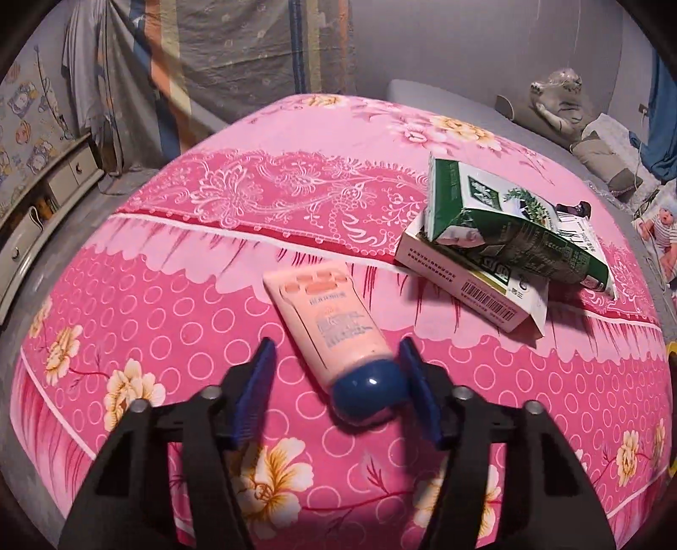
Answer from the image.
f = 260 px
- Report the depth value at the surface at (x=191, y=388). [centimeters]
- Approx. 10.6 centimetres.
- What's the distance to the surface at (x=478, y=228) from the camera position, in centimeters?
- Approx. 12.5 centimetres.
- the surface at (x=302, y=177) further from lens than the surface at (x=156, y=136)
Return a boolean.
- False
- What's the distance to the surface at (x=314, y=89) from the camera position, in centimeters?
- Approx. 104.9 centimetres.
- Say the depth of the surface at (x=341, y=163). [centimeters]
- Approx. 24.5 centimetres.
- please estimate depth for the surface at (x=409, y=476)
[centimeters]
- Approx. 8.7 centimetres.
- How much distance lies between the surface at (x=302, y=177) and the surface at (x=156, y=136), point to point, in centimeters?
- Approx. 169.9 centimetres.
